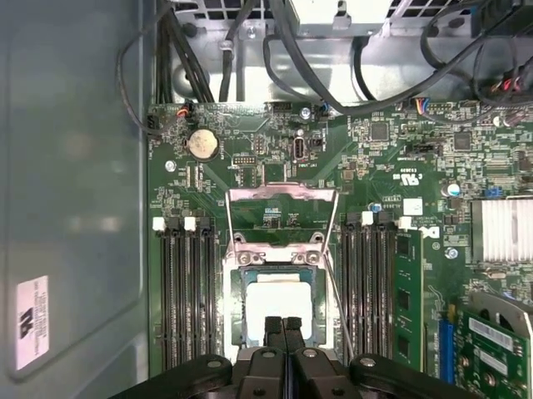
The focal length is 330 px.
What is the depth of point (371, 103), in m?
0.222
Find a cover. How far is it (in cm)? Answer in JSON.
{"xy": [282, 194], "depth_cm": 23.0}
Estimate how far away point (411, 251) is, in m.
0.202
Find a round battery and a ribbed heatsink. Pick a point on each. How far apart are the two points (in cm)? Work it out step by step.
Round battery: at (201, 144), depth ≈ 22.5 cm
Ribbed heatsink: at (501, 229), depth ≈ 21.9 cm
Offset in the image plane ≈ 21.0 cm
Depth offset = 22.5 − 21.9 = 0.6 cm
Total distance = √(offset in the image plane² + depth offset²) = √(21.0² + 0.6²) = 21.0 cm
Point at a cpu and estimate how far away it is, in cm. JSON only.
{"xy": [279, 302], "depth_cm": 21.9}
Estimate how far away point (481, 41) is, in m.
0.207
